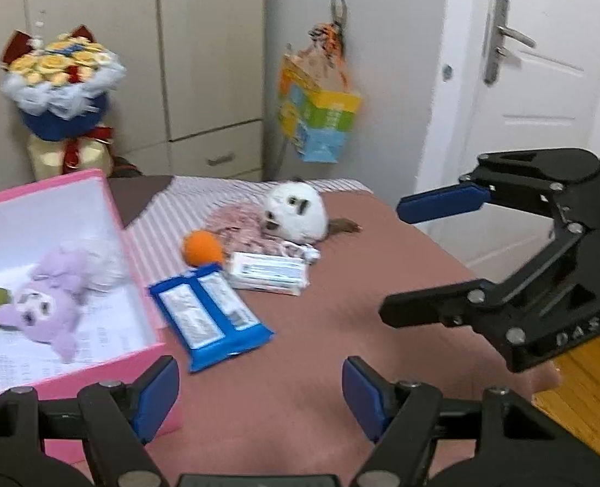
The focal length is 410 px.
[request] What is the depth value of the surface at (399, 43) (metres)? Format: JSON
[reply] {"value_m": 0.794}
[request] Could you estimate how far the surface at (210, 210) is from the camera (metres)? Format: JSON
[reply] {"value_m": 0.559}
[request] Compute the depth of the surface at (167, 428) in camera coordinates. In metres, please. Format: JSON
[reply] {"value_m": 0.280}
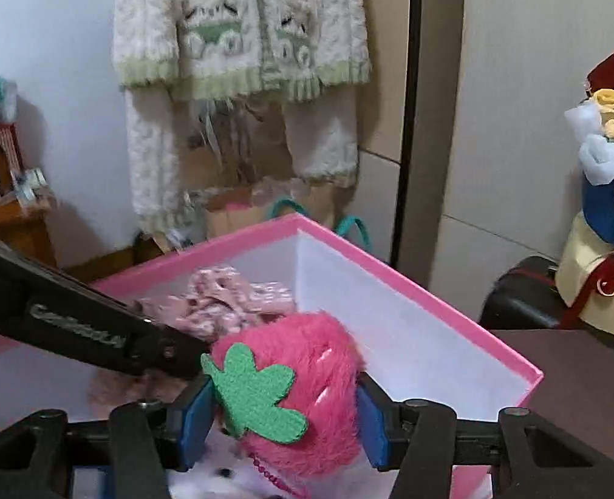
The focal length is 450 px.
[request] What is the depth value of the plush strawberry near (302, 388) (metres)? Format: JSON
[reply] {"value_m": 0.127}
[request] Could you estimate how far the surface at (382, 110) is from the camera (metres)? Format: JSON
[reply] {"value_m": 1.073}
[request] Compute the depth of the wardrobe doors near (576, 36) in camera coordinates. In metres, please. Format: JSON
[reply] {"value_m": 0.608}
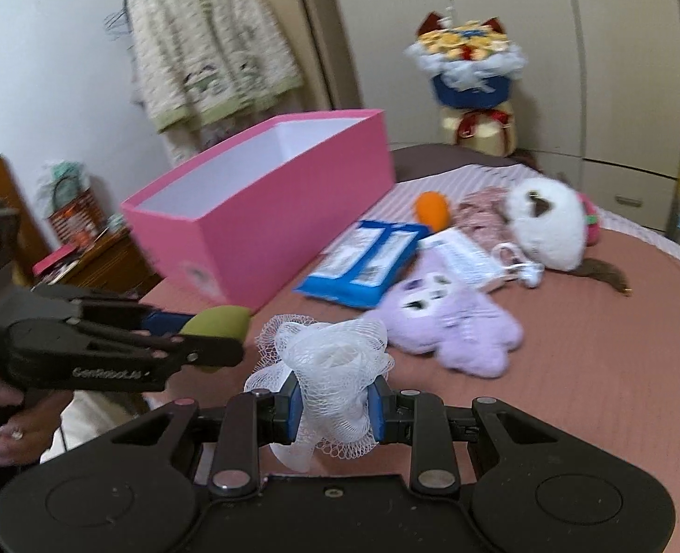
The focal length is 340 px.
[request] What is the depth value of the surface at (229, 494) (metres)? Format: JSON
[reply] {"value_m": 0.050}
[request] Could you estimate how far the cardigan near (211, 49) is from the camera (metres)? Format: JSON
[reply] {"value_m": 0.882}
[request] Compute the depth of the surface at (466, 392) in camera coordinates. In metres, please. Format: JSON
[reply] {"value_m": 0.208}
